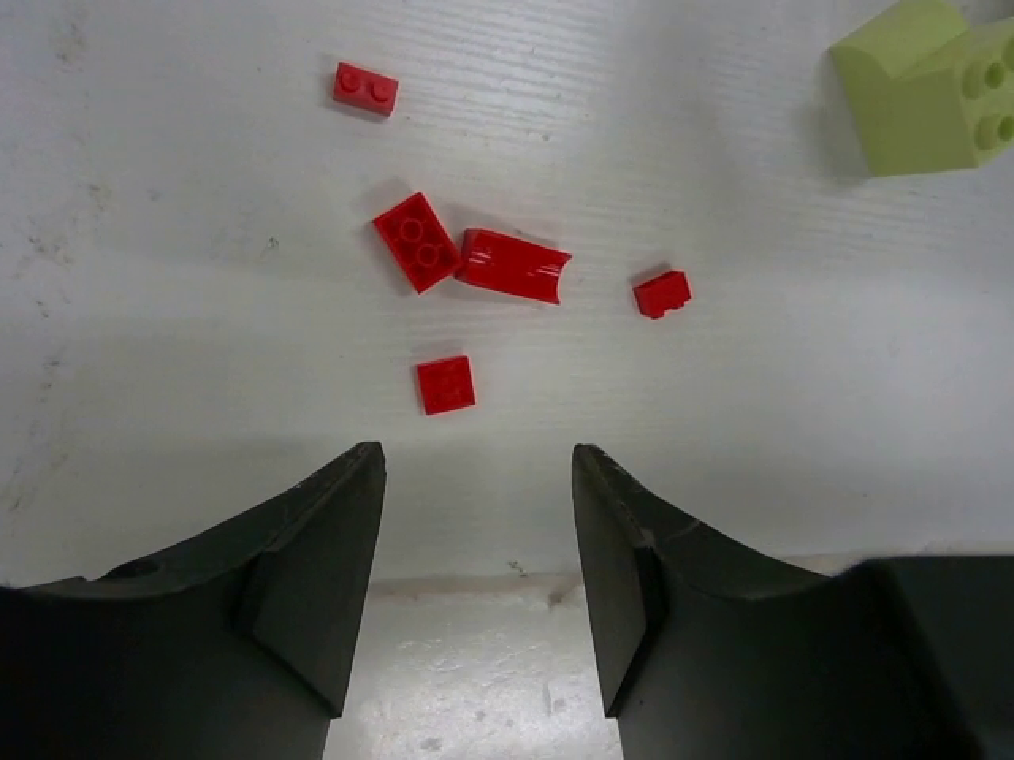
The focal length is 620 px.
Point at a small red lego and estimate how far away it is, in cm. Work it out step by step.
Location: (446, 380)
Opposite edges: (440, 359), (451, 409)
Apparent size = sqrt((451 - 440)^2 + (409 - 359)^2) = 51 px
Physical size ≈ 1.6 cm
Distance = focal length * physical size / apparent size = 620 * 1.6 / 51 = 19.5 cm
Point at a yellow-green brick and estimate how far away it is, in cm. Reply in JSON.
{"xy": [927, 79], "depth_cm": 17.9}
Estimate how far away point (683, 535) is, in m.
0.09
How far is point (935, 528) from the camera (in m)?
0.27
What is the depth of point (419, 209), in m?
0.17
